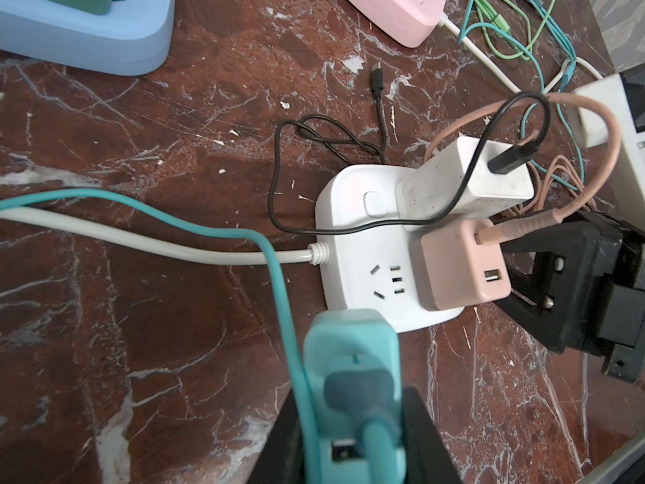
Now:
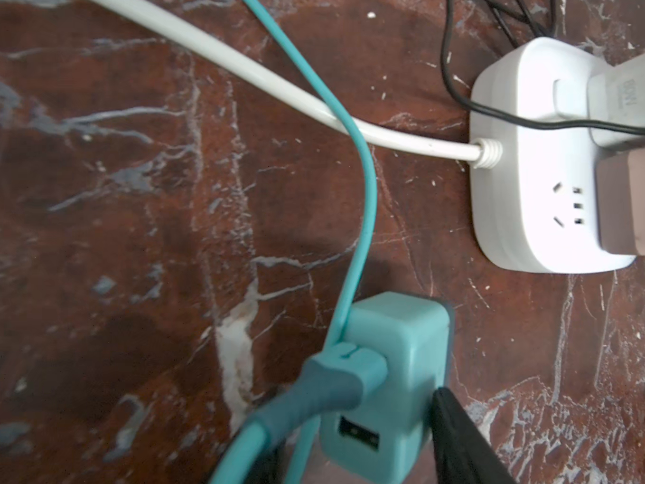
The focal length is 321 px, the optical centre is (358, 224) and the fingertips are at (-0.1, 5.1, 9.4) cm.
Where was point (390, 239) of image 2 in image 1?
[252, 333]
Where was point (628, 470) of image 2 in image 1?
out of view
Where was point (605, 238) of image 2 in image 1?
[423, 299]
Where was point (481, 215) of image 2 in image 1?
[329, 298]
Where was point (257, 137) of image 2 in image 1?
[128, 282]
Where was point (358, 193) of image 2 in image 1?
[219, 303]
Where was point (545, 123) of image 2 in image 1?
[350, 229]
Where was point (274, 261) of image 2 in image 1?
[146, 373]
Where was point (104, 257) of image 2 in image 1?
out of view
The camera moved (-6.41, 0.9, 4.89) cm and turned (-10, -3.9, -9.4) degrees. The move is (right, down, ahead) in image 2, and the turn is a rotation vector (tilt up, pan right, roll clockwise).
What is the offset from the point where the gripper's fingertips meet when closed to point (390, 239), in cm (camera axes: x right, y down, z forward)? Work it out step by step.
Same point in image 1: (252, 333)
Lens distortion: small
Corrected for the turn = (252, 333) rotated by (10, 3.9, 9.4) degrees = (268, 256)
Parallax in x = 268 - 390 = -122 px
Pixels from centre = 268 - 358 = -90 px
Depth = (focal length × move right - pixels from centre × move ahead) / parallax = (321 × (-6.41) - (-90) × 4.89) / (-122) = (-2057.61 - (-440.1)) / (-122) = -1617.51 / (-122) = 13.3 cm
Right of the camera = (x - centre x) × depth / focal length = (390 - 358) × 13.3 / 321 = 1.3 cm
Down from the camera = (y - centre y) × depth / focal length = (239 - 224) × 13.3 / 321 = 0.6 cm
From the fingertips = (right, down, depth) - fingertips = (1.3, 0.6, 13.3) - (-0.1, 5.1, 9.4) = (1.4, -4.5, 3.9) cm
If I closed now, would that point be between the fingertips? no
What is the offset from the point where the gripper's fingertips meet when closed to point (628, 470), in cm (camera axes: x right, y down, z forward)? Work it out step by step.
Same point in image 1: out of view, so can't triangulate
Estimated depth ≈ 20.3 cm
Right of the camera ≈ 17.2 cm
Down from the camera ≈ 14.7 cm
From the fingertips = (right, down, depth) - fingertips = (17.2, 14.7, 20.3) - (-0.1, 5.1, 9.4) = (17.3, 9.6, 10.9) cm
If I closed now, would that point be between the fingertips? no
